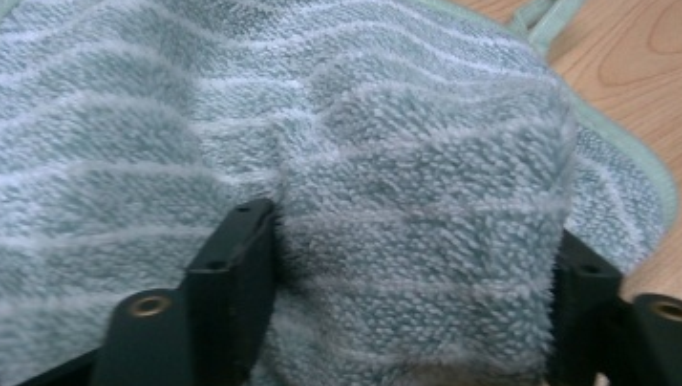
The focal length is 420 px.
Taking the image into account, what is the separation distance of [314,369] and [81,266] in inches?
2.14

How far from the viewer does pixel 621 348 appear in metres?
0.06

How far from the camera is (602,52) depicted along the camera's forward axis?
15.8cm

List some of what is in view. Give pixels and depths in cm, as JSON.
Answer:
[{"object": "towel", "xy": [417, 264], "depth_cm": 7.3}]

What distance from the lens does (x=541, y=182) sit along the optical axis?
0.220ft

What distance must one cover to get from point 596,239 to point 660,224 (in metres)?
0.02

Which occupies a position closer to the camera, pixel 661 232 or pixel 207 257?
pixel 207 257

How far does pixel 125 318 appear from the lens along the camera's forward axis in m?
0.06

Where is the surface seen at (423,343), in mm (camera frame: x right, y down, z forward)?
(14, 26, 71)

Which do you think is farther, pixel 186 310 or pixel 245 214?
pixel 245 214

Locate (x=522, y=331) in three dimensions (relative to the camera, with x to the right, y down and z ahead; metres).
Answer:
(0.030, 0.023, 0.066)

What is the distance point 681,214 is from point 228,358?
0.438 ft

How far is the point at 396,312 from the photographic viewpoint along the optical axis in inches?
2.88

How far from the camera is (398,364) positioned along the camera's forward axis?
0.241 feet

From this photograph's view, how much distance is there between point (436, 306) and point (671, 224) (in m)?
0.09

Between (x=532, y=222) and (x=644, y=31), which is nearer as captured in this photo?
(x=532, y=222)

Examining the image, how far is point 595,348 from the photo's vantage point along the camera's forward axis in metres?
0.07

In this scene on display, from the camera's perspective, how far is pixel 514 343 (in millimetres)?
66
